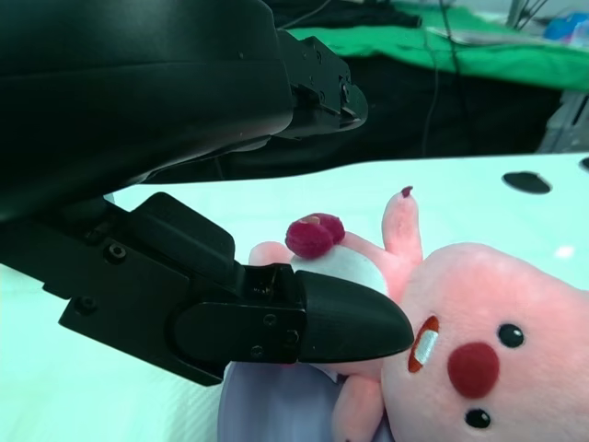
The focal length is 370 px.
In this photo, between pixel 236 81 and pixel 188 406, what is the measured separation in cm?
22.0

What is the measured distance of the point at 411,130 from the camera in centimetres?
74.9

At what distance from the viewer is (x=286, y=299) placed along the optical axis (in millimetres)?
100

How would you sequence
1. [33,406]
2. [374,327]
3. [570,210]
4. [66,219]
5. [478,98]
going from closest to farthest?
[66,219]
[374,327]
[33,406]
[570,210]
[478,98]

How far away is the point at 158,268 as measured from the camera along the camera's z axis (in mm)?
84

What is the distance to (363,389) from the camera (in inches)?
7.11

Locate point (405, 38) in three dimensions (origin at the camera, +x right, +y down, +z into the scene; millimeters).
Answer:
(221, -382, 757)

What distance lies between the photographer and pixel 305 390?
22.0 cm

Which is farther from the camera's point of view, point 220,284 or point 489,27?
point 489,27

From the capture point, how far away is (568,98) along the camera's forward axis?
0.73 m

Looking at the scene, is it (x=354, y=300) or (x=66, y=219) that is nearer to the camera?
(x=66, y=219)

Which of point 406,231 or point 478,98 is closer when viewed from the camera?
point 406,231

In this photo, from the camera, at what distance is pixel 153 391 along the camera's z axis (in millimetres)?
237

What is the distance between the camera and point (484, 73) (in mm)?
699

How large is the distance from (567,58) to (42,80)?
888 mm

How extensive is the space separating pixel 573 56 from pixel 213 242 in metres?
0.86

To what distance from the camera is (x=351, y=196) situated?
442 mm

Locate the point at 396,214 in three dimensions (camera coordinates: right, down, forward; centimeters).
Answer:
(6.1, -0.4, 23.1)

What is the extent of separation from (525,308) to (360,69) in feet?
2.09

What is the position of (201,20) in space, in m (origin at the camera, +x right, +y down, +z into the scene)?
(-0.018, -0.037, 0.067)

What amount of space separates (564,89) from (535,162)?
0.32 metres

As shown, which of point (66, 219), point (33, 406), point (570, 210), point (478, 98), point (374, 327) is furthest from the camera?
point (478, 98)

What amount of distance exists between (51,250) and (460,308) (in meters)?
0.15
